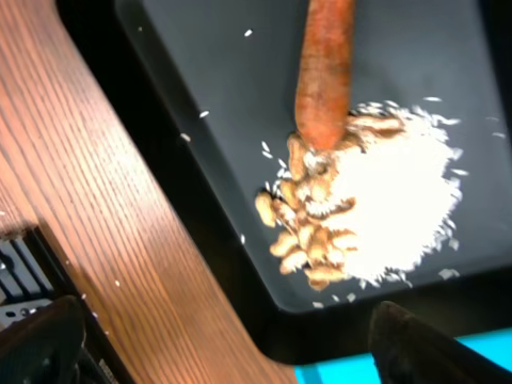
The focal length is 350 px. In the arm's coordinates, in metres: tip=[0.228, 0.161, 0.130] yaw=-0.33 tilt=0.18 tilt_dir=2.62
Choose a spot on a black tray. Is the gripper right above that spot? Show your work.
Black tray: at (460, 33)
Going straight down, the gripper lands at: (265, 160)
Gap right in the image ≈ 0.091 m
Gap up in the image ≈ 0.073 m
Image right, in the arm's axes = (cos(yaw), sin(yaw)) = (cos(-0.33), sin(-0.33)) = (0.946, -0.324)
Image up, in the arm's axes = (-sin(yaw), cos(yaw)) = (0.324, 0.946)
Move = gap right × image right + gap up × image up = 0.091 × (0.946, -0.324) + 0.073 × (0.324, 0.946) = (0.110, 0.040) m
Goal = tip + move = (0.228, 0.161) + (0.110, 0.040) = (0.338, 0.201) m
Distance to move = √(0.110² + 0.040²) = 0.117 m
Lined up (within 0.02 m)? 0.117 ≥ 0.02, so no
